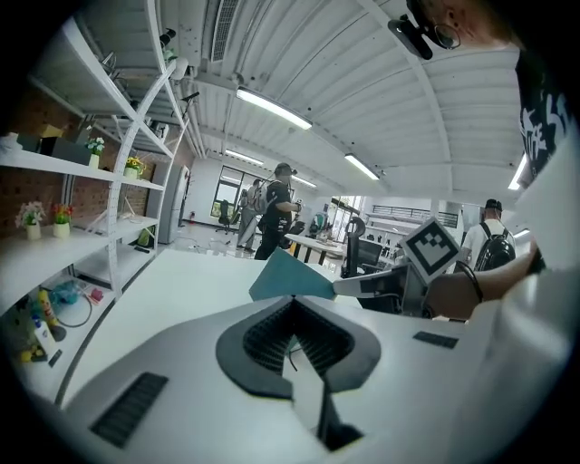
Which one is more in the foreground, pixel (x=226, y=276) or pixel (x=181, y=228)?
Pixel (x=226, y=276).
In this picture, how far from the camera is pixel (x=169, y=173)?
1.86 m.
Which is farther from the spot the photo was taken from, pixel (x=360, y=183) or pixel (x=191, y=256)?
Pixel (x=360, y=183).
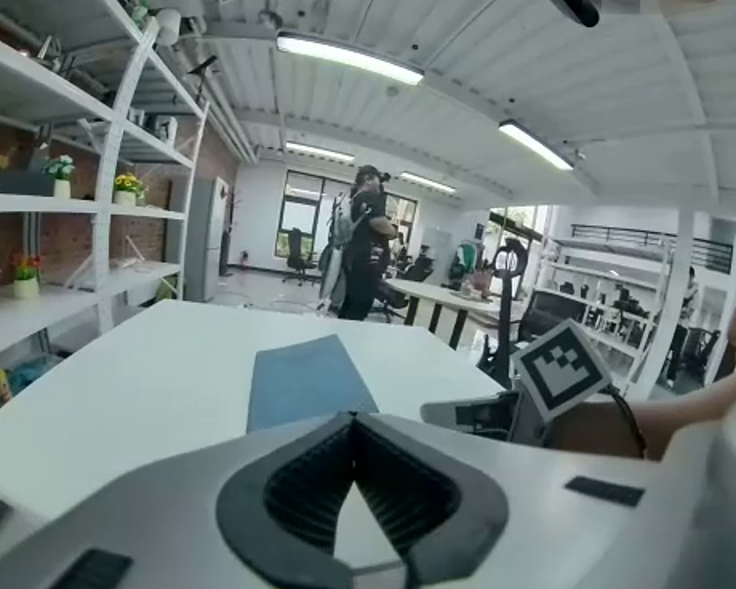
Which one is more in the foreground, pixel (x=378, y=103) or pixel (x=226, y=252)?
Pixel (x=378, y=103).
In this picture, how far from the camera is pixel (x=232, y=290)?
3.36 m.
Which is farther from the spot the photo was taken from, pixel (x=170, y=223) or pixel (x=266, y=296)?
Pixel (x=266, y=296).
